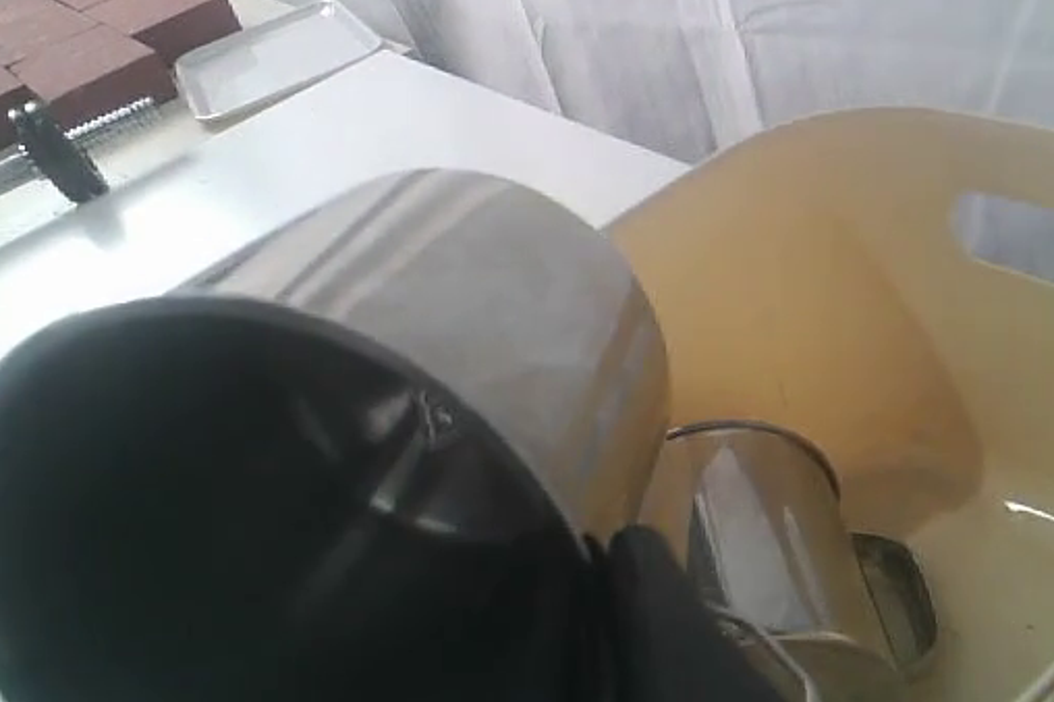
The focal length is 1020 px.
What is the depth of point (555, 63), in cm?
83.3
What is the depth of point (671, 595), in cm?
9.3
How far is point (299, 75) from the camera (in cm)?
98.0
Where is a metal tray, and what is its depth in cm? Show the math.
Location: (289, 61)
Endpoints: (185, 100), (360, 20)
Apparent size = sqrt((360 - 185)**2 + (100 - 20)**2) = 192 px
Physical size ~ 19.1 cm
Depth = focal length * physical size / apparent size = 1020 * 19.1 / 192 = 101.5 cm
